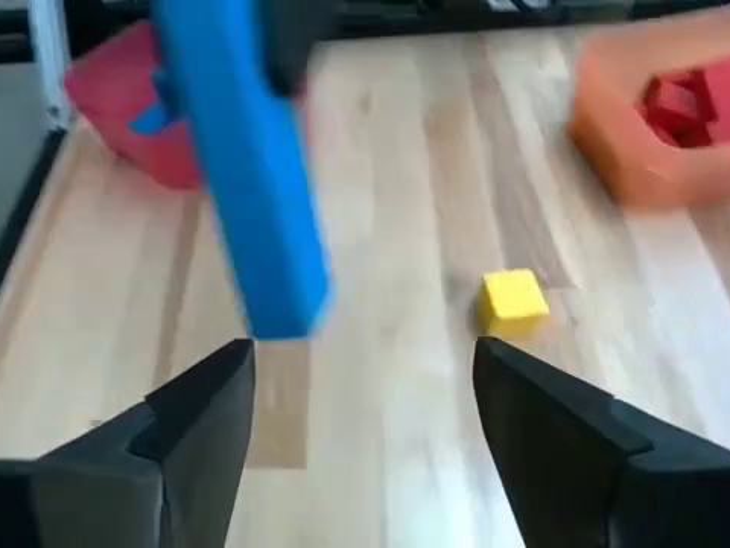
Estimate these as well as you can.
Coming at the yellow block at <511, 305> from the side nearest the gripper: is that from the right or left in the image?

left

In a per-half count of items, which half's total, right or left, does the yellow block at <511, 305> not add to?

left

Making a collage where they overlap and the real depth order is kept, which of the yellow block at <511, 305> or the long blue block at <241, 119> goes in front?

the long blue block

Hooking the long blue block at <241, 119> and towing it rightward across the picture would take it which way, away from the centre or toward the centre?

toward the centre

